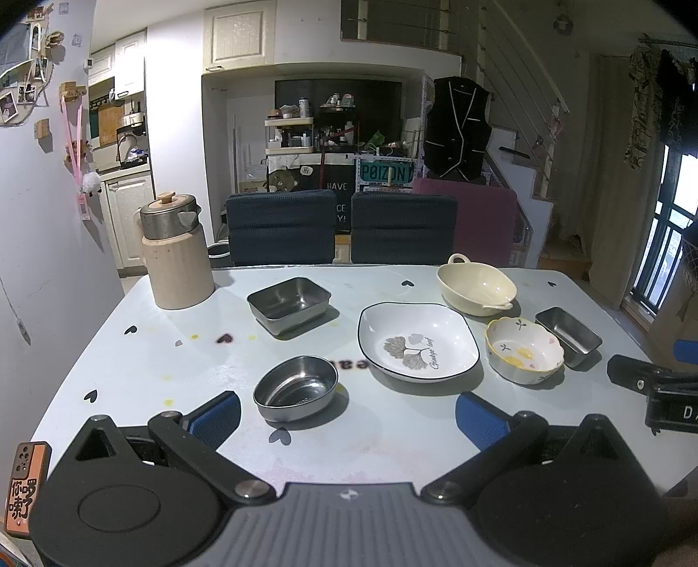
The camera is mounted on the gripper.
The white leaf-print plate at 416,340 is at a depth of 56 cm.
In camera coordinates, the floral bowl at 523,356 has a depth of 52 cm.
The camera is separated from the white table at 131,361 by 49 cm.
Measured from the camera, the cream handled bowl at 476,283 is 71 cm away.
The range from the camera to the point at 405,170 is 203 cm.
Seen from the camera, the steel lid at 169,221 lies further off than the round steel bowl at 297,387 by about 9 cm.
